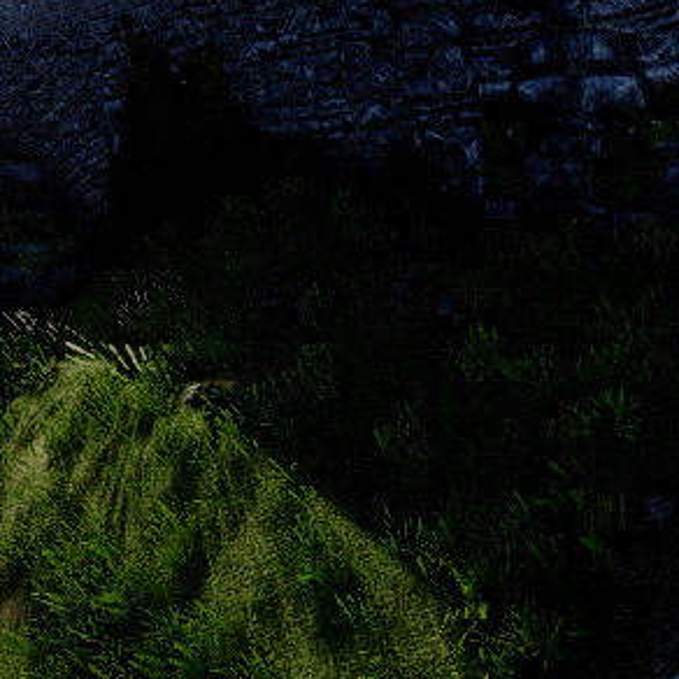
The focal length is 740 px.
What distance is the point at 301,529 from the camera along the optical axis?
7.61 meters

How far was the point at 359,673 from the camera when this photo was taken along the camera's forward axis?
638 centimetres

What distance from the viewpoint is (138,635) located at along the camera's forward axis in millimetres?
7840

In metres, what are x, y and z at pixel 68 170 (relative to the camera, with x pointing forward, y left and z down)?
(18.82, 6.16, -4.04)

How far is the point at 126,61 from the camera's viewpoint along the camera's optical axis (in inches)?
626

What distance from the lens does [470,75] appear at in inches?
408

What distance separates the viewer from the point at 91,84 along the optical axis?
1699 cm

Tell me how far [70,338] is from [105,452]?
4.68 metres

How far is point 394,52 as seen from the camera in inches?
443

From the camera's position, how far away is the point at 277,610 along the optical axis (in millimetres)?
7113

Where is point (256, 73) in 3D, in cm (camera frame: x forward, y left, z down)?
(1352, 134, -477)

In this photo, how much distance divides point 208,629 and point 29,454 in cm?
469

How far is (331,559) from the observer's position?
6905 mm

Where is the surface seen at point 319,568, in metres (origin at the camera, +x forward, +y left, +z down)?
(6.94, 0.10, 2.05)
